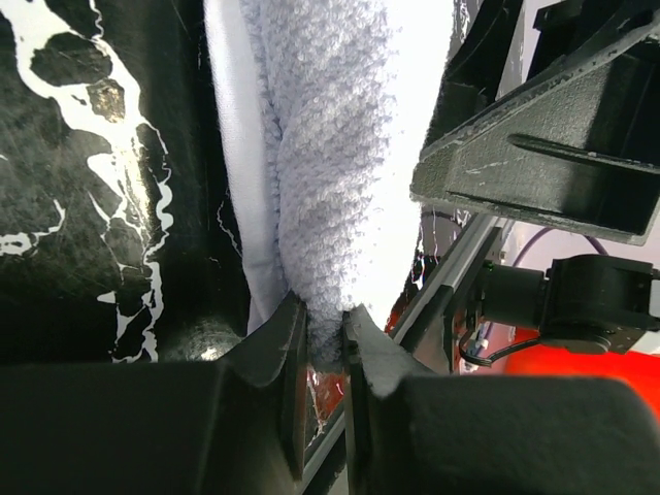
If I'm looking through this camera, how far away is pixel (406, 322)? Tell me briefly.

Pixel (406, 322) sits about 31.2 cm away.

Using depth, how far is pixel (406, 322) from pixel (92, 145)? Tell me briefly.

It comes to 25.7 cm.

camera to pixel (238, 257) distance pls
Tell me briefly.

Its depth is about 14.4 cm.

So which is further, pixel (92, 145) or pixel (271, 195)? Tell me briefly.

That would be pixel (271, 195).

